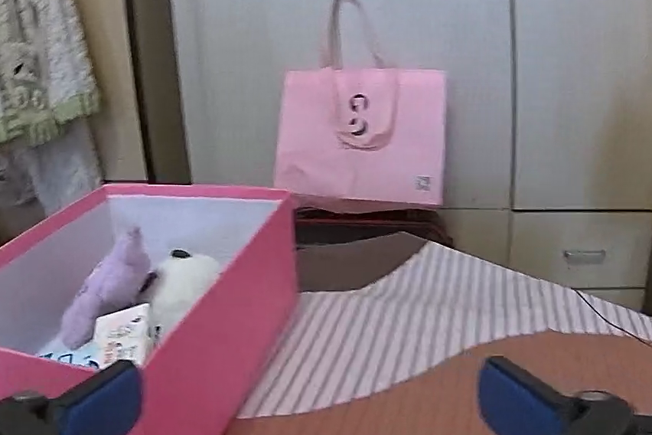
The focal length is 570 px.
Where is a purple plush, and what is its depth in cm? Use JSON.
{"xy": [112, 289], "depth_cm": 42.3}
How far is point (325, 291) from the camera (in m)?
0.596
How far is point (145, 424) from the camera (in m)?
0.274
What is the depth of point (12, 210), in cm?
155.2
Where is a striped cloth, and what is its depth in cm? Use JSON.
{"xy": [346, 347], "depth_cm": 47.5}
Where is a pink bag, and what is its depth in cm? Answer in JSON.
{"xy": [363, 136], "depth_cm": 104.5}
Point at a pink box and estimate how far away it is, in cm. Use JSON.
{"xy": [201, 371], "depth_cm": 33.6}
